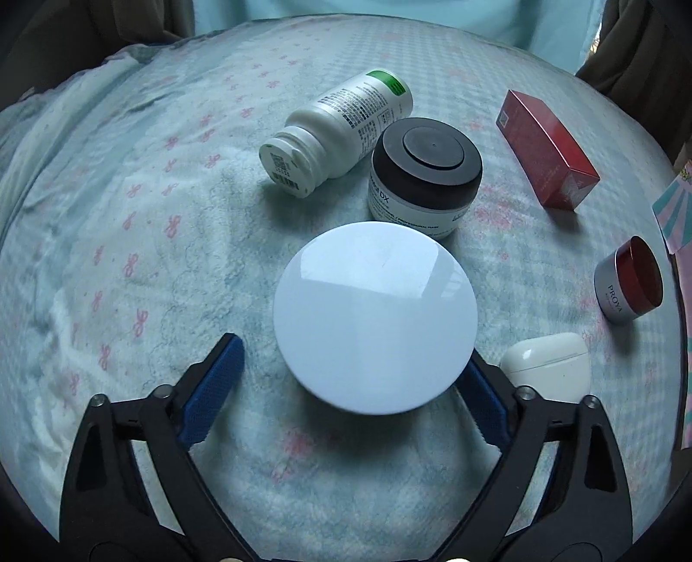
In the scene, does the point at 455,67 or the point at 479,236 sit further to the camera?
the point at 455,67

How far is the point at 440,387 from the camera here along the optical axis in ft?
0.224

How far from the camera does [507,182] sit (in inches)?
6.24

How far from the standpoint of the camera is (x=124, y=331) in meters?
0.112

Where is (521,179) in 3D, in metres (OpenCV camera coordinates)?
(0.132, -0.066, 0.161)

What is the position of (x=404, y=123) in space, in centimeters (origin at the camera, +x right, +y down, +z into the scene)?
(2.8, -6.9, 11.3)

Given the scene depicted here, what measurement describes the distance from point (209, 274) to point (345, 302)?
8.7 cm

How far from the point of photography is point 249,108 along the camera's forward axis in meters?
0.198

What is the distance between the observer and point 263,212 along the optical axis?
14.5cm

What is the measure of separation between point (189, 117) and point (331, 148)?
0.612 ft

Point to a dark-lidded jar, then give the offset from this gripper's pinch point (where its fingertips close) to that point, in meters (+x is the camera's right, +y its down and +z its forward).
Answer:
(426, 172), offset (0.033, -0.073, -0.030)

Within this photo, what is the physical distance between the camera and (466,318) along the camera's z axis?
0.077 m

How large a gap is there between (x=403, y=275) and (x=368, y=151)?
0.320ft

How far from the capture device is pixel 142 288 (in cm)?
12.3

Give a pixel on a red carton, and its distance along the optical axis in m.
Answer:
(547, 149), 0.134 m

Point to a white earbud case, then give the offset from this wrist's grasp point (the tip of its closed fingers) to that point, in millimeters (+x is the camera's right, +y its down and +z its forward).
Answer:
[547, 361], offset (92, 8, -41)

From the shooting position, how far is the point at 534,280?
0.414 feet

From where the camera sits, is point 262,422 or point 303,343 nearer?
point 303,343

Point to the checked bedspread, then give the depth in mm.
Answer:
(129, 241), 137 mm

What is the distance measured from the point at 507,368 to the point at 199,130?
0.277m

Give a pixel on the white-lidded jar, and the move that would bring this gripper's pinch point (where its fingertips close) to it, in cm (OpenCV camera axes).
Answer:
[375,315], offset (0.9, -2.1, -5.3)

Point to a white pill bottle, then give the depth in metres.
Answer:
(337, 129), 0.126 metres

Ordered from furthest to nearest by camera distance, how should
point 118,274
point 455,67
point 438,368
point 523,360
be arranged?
1. point 455,67
2. point 118,274
3. point 523,360
4. point 438,368
